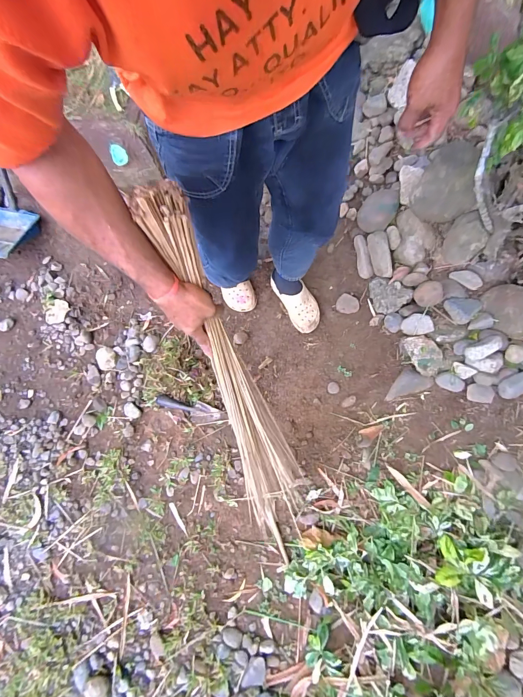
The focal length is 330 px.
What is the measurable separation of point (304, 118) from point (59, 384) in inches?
43.29

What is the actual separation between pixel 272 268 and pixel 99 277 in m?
0.634

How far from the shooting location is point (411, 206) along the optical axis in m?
1.006

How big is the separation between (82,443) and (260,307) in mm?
734

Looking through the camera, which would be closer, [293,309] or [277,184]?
[277,184]

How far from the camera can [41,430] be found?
1097mm

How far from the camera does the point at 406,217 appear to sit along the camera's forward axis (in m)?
1.051

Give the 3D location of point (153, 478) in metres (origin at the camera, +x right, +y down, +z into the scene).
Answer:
(-0.335, 0.406, 1.044)

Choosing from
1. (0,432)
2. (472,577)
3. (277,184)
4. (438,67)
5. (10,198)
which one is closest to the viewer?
(438,67)

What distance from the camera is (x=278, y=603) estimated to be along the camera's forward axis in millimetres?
949

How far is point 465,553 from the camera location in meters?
0.863

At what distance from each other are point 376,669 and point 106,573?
30.24 inches

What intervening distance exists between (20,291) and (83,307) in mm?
257

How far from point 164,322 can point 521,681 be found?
4.544 feet

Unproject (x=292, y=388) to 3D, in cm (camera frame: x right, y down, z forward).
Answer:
(10.1, 12.8, 108.6)

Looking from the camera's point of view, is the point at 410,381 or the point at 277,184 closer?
the point at 277,184

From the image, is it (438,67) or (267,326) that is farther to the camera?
(267,326)

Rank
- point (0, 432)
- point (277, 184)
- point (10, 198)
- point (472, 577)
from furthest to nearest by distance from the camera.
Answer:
point (10, 198), point (0, 432), point (472, 577), point (277, 184)

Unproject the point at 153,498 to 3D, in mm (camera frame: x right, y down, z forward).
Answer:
(-332, 460, 1026)

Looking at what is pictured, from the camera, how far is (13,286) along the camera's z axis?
49.00 inches

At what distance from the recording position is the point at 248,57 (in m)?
0.272

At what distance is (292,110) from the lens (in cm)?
46.3

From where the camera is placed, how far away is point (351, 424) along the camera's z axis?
3.380 ft
